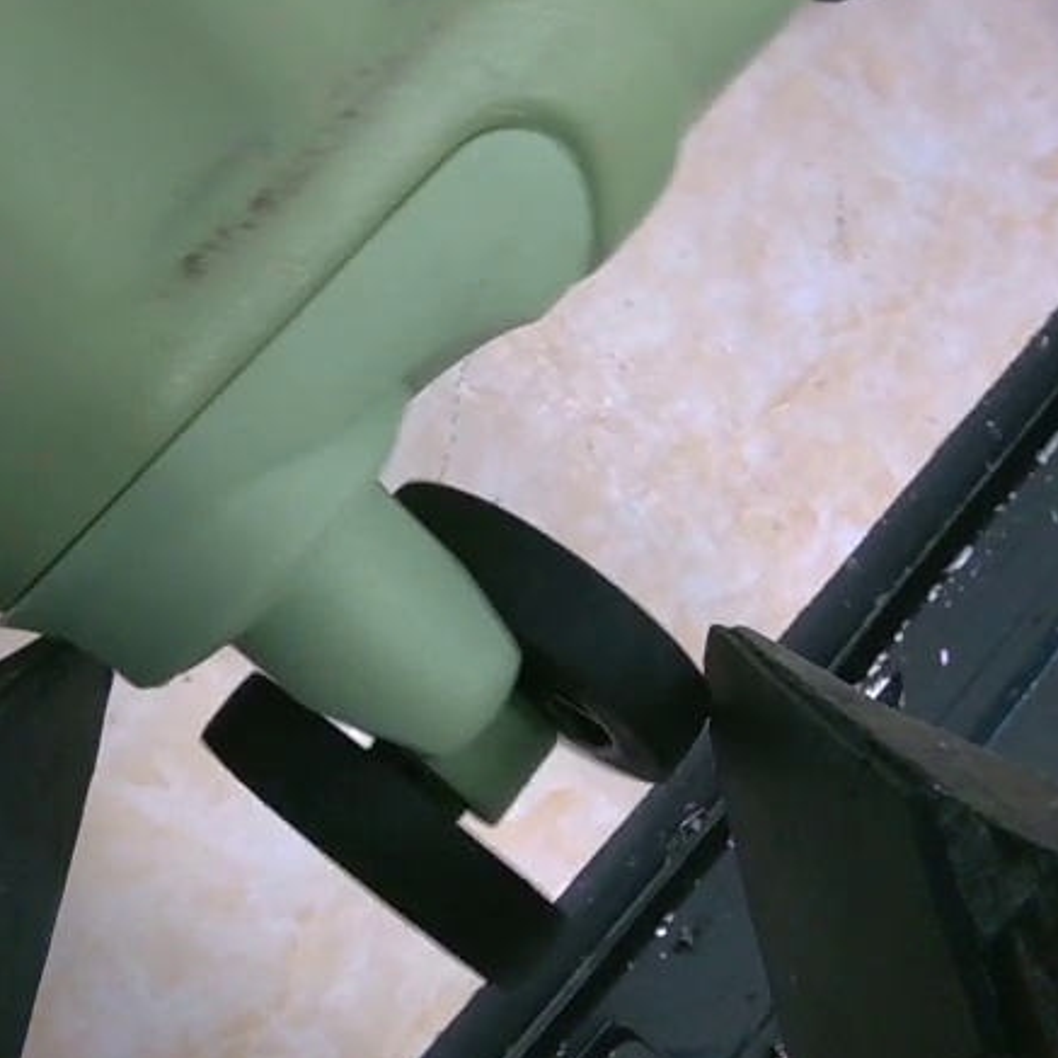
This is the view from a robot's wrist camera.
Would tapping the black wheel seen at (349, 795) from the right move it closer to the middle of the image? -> no
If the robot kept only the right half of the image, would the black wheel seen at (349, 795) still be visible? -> no
